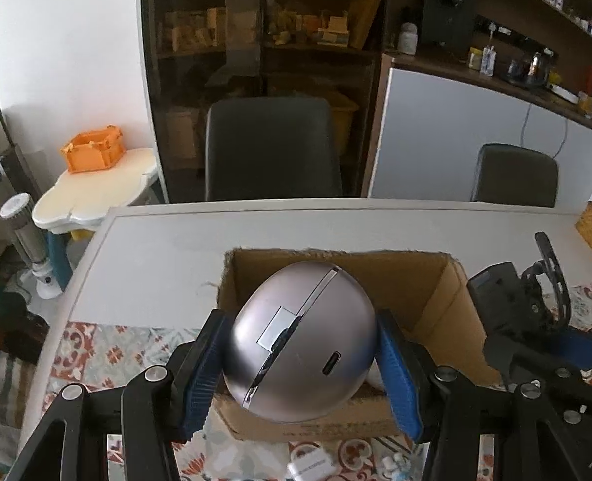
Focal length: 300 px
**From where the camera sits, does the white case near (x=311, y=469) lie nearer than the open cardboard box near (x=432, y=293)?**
yes

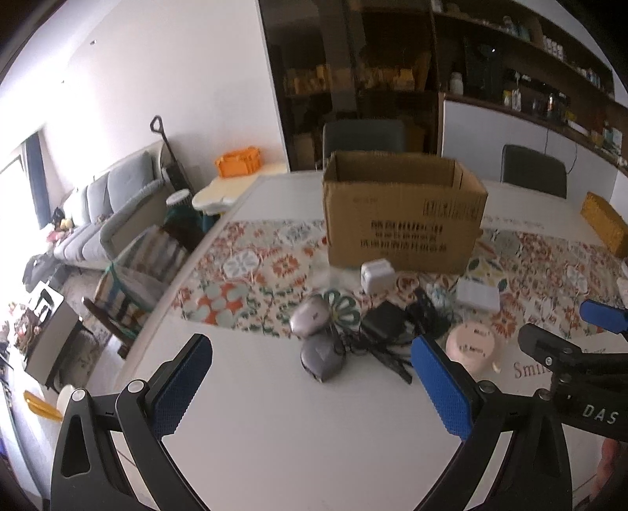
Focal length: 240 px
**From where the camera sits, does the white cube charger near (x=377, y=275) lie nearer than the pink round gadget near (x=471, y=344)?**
no

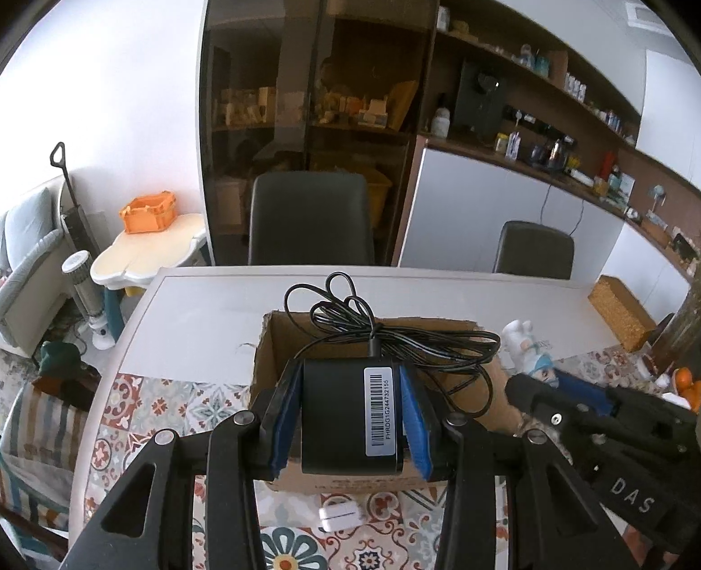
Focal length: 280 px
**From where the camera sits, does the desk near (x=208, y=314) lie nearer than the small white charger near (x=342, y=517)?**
no

